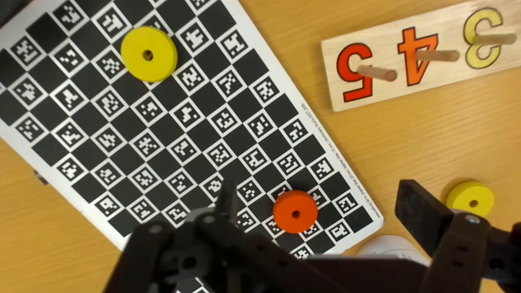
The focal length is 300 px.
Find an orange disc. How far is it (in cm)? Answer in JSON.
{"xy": [295, 205], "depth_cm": 24.2}
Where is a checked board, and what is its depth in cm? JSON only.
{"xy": [191, 134], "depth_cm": 23.1}
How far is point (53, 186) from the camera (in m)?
0.236
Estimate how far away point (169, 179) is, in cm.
24.0
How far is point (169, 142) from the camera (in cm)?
23.2
